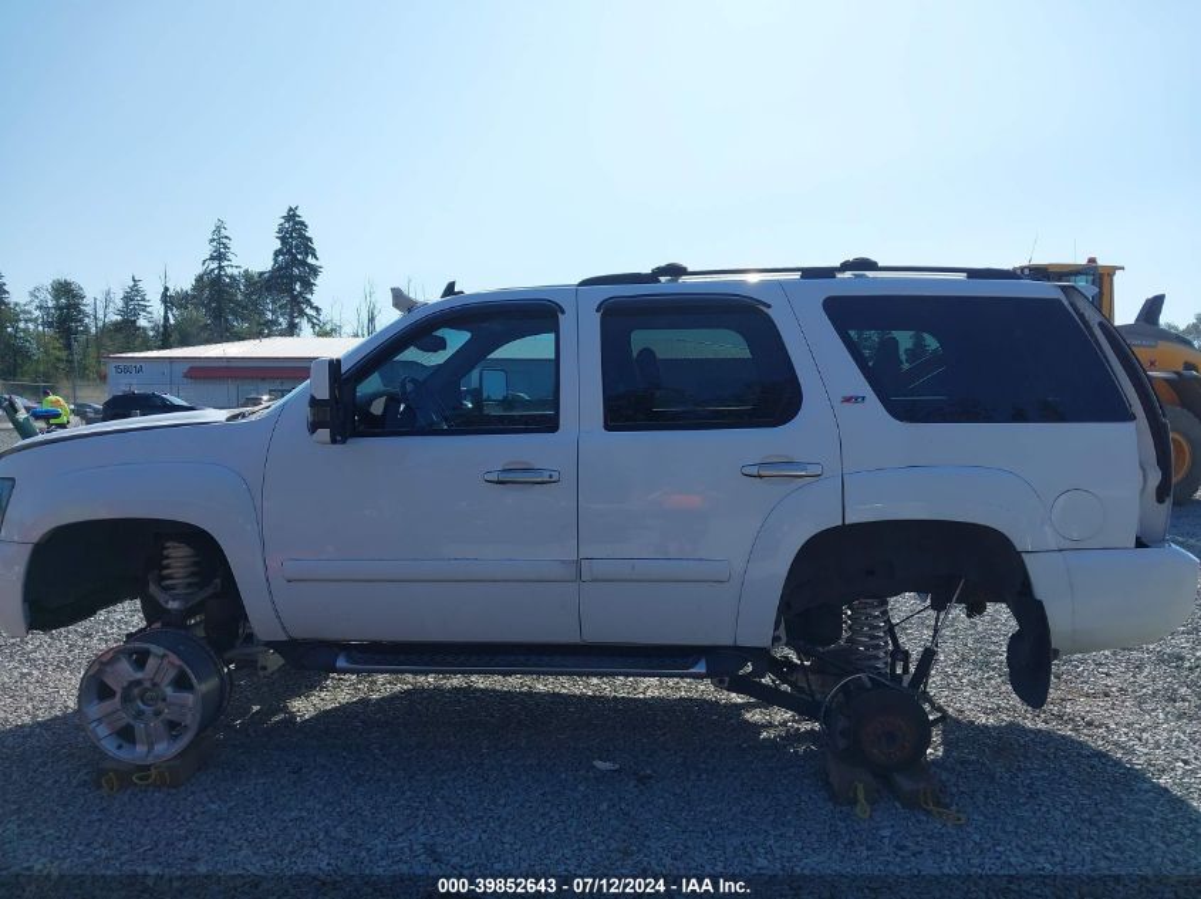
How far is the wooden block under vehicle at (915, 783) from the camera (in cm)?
416.0
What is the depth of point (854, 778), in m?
4.223
